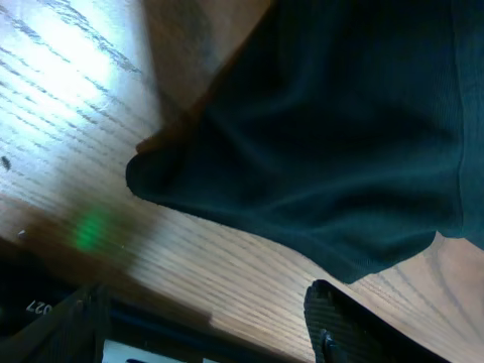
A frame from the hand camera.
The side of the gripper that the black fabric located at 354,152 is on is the right.
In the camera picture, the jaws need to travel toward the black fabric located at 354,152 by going up.
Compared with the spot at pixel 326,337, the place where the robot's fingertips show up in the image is higher.
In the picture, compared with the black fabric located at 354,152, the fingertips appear lower.
